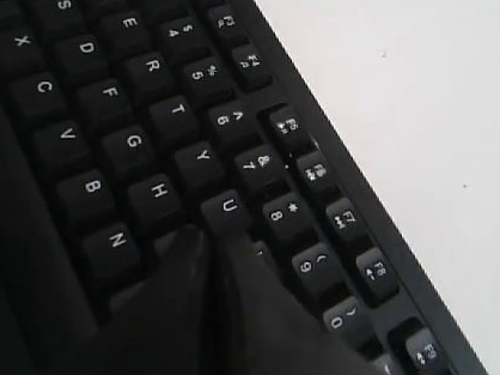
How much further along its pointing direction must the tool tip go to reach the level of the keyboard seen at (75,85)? 3.7 in
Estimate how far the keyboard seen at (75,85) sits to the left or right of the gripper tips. 1.7 in left
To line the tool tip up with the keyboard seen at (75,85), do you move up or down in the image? up
